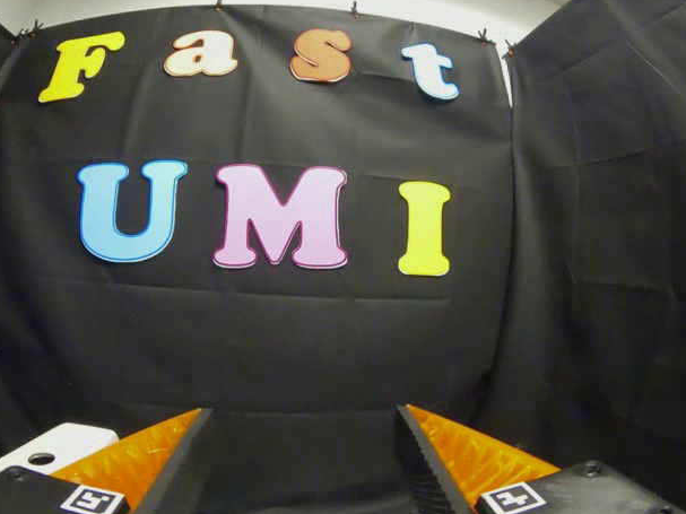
[INFO] the spot at pixel (422, 236) distance from viewpoint: 113 centimetres
[INFO] greater camera distance (the spot at pixel (300, 293), the spot at pixel (480, 266)): the spot at pixel (480, 266)
[INFO] distant one of the spot at pixel (109, 304), the spot at pixel (368, 440): the spot at pixel (368, 440)
[INFO] distance between the spot at pixel (220, 20) and the spot at pixel (422, 236): 119 centimetres
